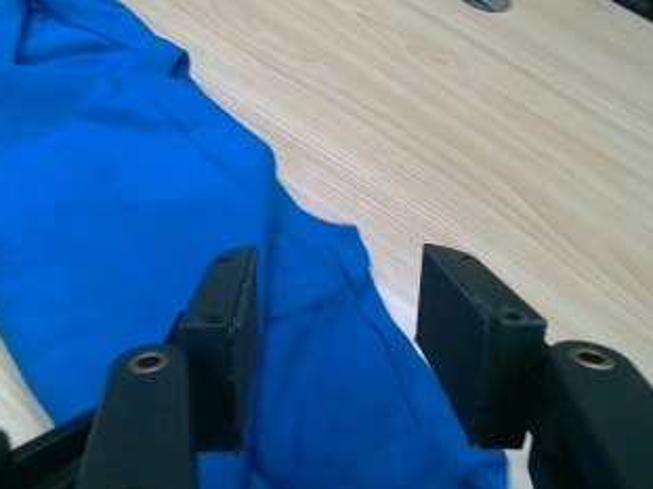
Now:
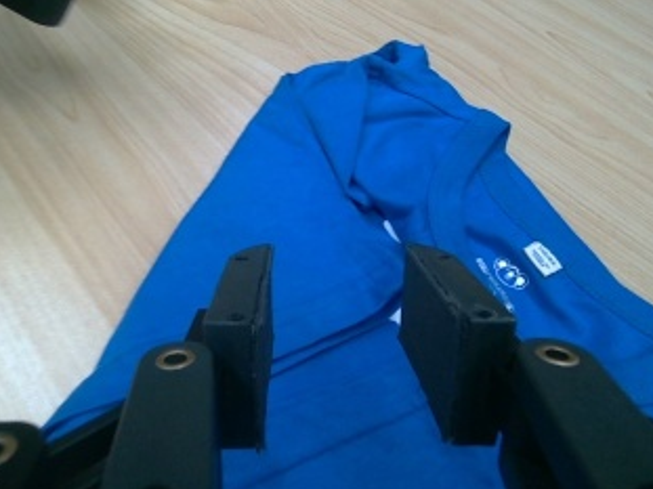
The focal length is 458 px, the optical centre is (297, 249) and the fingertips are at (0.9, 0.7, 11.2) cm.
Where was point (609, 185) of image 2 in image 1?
[308, 106]
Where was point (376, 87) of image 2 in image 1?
[40, 21]
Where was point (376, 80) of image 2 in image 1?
[41, 14]
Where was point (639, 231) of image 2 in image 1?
[330, 148]
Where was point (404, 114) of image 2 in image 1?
[73, 50]
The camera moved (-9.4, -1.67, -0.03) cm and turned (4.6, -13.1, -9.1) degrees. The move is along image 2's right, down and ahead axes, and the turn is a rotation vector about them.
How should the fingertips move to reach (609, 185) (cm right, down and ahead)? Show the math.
In image 1: (308, 106)
Lens distortion: small
Corrected for the turn = (308, 106) rotated by (-4.6, 13.1, 9.1) degrees = (434, 153)
Parallax in x = 434 − 609 = -175 px
Pixels from centre = 434 − 297 = 137 px
Depth = (focal length × move right − pixels from centre × move ahead) / parallax = (458 × (-9.4) − 137 × (-0.03)) / (-175) = (-4305.2 − (-4.11)) / (-175) = -4301.09 / (-175) = 24.6 cm
Right of the camera ≈ 17.0 cm
Down from the camera ≈ -3.5 cm
Offset = (right, down, depth) − fingertips = (17.0, -3.5, 24.6) − (0.9, 0.7, 11.2) = (16.1, -4.2, 13.4) cm
Is that point where the fingertips would close? no
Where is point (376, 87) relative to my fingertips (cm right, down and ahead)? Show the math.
In image 1: (40, 21)
Lens distortion: small
Corrected for the turn = (40, 21) rotated by (-4.6, 13.1, 9.1) degrees = (201, 56)
Parallax in x = 201 − 376 = -175 px
Pixels from centre = 201 − 297 = -96 px
Depth = (focal length × move right − pixels from centre × move ahead) / parallax = (458 × (-9.4) − (-96) × (-0.03)) / (-175) = (-4305.2 − 2.88) / (-175) = -4308.08 / (-175) = 24.6 cm
Right of the camera = (x − centre x) × depth / focal length = (376 − 297) × 24.6 / 458 = 4.2 cm
Down from the camera = (y − centre y) × depth / focal length = (87 − 249) × 24.6 / 458 = -8.7 cm
Offset = (right, down, depth) − fingertips = (4.2, -8.7, 24.6) − (0.9, 0.7, 11.2) = (3.3, -9.4, 13.4) cm
Is that point where the fingertips would close? no
